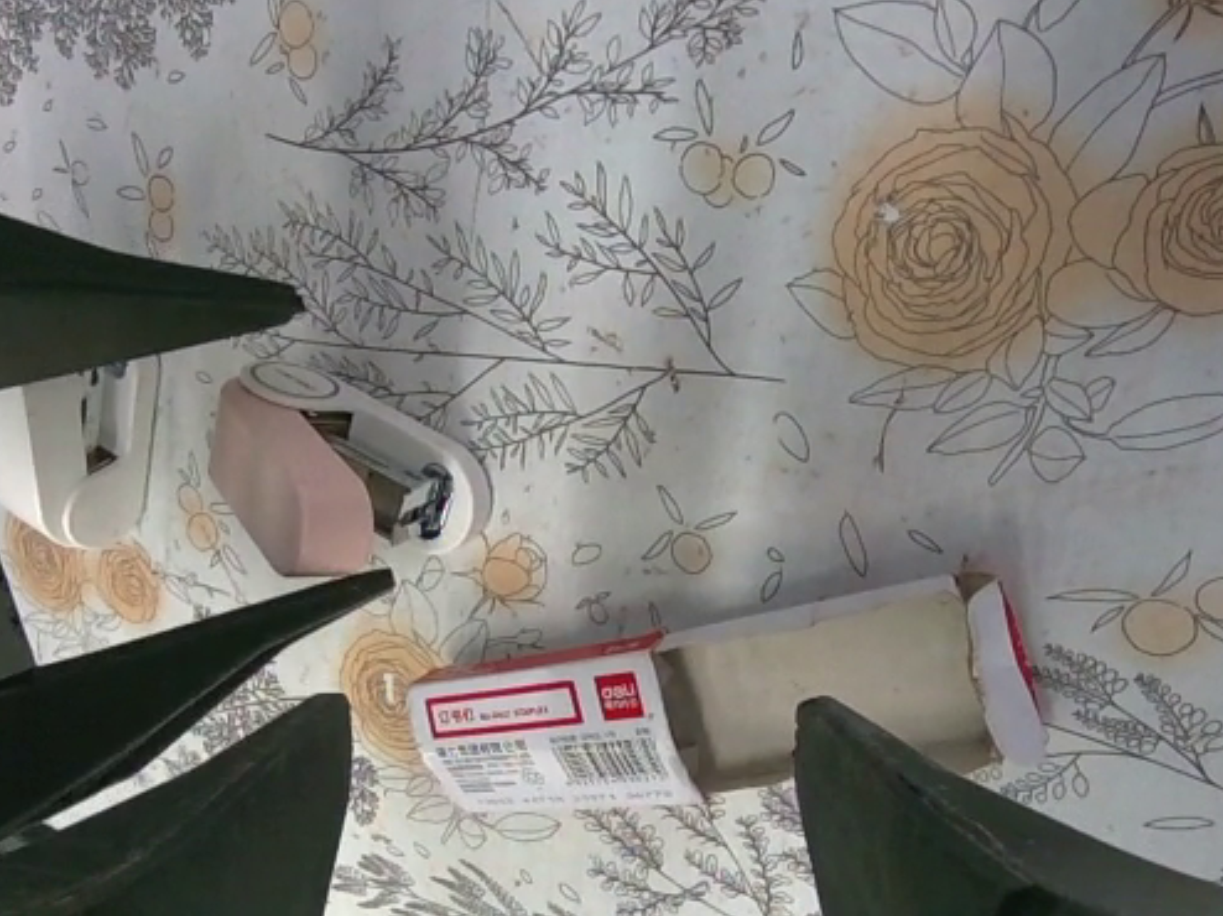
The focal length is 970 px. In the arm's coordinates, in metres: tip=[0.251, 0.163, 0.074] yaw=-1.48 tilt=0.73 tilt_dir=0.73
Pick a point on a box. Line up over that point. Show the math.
Box: pixel (657, 719)
Spot straight below the gripper: (731, 592)
Error right in the image ≈ -0.007 m
Error up in the image ≈ -0.023 m
Image right, in the arm's axes = (cos(yaw), sin(yaw)) = (cos(-1.48), sin(-1.48)) = (0.091, -0.996)
Image up, in the arm's axes = (-sin(yaw), cos(yaw)) = (0.996, 0.091)
Move = error right × image right + error up × image up = -0.007 × (0.091, -0.996) + (-0.023) × (0.996, 0.091) = (-0.024, 0.005) m
Goal = tip + move = (0.251, 0.163) + (-0.024, 0.005) = (0.227, 0.168) m
Distance to move = √((-0.024)² + 0.005²) = 0.025 m
Lined up already (within 0.02 m)? 0.025 ≥ 0.02, so no
